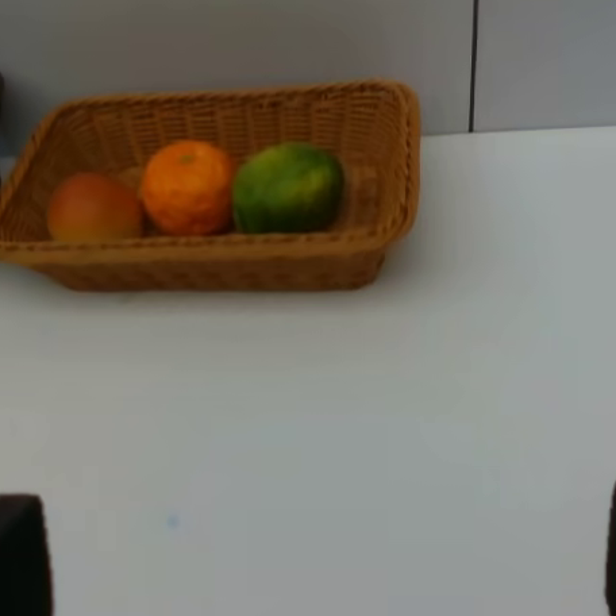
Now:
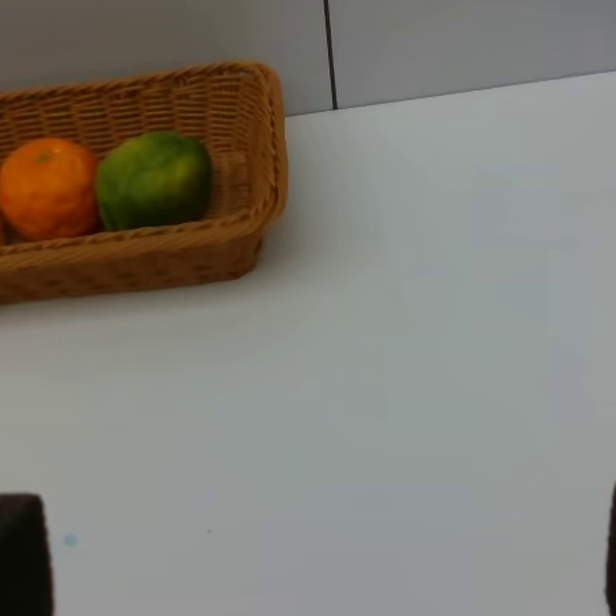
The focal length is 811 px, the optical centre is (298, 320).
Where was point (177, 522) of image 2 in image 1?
[277, 520]
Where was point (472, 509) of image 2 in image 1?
[575, 551]
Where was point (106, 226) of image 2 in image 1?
[237, 227]
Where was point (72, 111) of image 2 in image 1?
[216, 116]
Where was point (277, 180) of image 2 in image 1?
[408, 200]
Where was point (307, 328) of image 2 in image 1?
[421, 348]
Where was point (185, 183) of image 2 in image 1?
[317, 193]
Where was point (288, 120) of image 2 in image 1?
[424, 141]
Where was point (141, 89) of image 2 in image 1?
[283, 101]
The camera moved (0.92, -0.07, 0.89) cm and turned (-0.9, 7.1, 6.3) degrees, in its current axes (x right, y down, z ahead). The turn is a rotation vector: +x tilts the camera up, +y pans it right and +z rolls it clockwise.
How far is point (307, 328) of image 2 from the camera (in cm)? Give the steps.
Same point in image 1: (421, 348)
Lens distortion: small
Without the rotation = (421, 348) rotated by (0.9, -7.1, -6.3) degrees = (321, 327)
Parallax in x = 321 − 307 = 14 px
Pixels from centre = 321 − 298 = 23 px
Depth = (focal length × move right − pixels from centre × move ahead) ÷ parallax = (811 × 0.92 − 23 × 0.89) ÷ 14 = (746.12 − 20.47) ÷ 14 = 725.65 ÷ 14 = 51.8 cm
